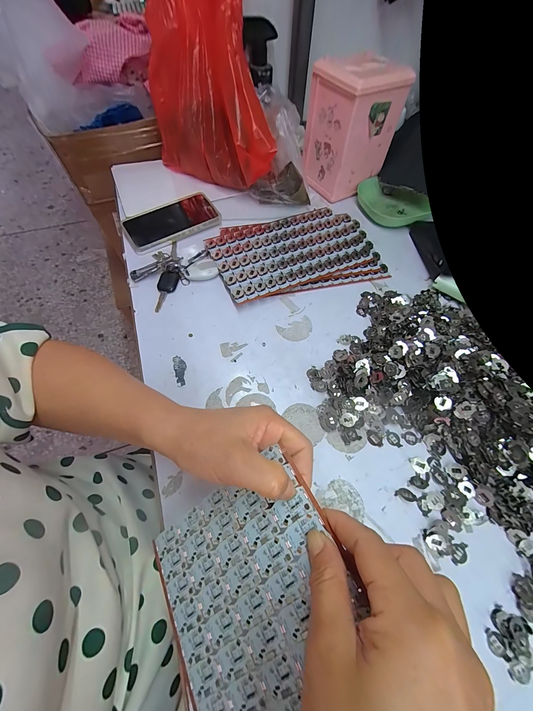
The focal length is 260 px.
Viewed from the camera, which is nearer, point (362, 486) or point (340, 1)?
point (362, 486)

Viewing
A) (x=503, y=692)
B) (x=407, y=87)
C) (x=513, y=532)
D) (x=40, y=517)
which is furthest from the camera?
(x=407, y=87)

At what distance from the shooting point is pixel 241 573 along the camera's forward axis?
0.639 feet

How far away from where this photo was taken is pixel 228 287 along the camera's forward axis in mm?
408

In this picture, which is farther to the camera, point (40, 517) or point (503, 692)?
point (503, 692)

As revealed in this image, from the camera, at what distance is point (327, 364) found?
0.364 m

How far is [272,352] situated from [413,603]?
28.7cm

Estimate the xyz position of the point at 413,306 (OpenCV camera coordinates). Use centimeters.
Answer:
(23.2, -7.8, 41.8)

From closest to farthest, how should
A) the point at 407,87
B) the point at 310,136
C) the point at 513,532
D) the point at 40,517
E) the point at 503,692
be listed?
1. the point at 40,517
2. the point at 503,692
3. the point at 513,532
4. the point at 407,87
5. the point at 310,136

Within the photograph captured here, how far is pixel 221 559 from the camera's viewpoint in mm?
206

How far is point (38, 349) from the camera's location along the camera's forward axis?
0.831ft

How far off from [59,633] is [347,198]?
27.81 inches

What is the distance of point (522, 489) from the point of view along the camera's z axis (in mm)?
292

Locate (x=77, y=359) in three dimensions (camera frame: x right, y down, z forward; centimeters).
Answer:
(-18.7, 0.4, 26.1)

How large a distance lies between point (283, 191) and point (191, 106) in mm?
200

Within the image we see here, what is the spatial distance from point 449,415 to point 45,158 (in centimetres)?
289.0

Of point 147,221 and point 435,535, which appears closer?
point 435,535

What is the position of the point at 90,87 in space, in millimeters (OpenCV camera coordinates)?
(-366, -558, 549)

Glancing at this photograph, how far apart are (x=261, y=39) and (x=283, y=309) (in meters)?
0.504

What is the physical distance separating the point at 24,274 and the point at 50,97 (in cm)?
122.8

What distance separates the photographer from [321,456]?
0.310 m

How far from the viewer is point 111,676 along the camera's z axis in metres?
0.203

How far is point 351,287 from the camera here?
0.437 m
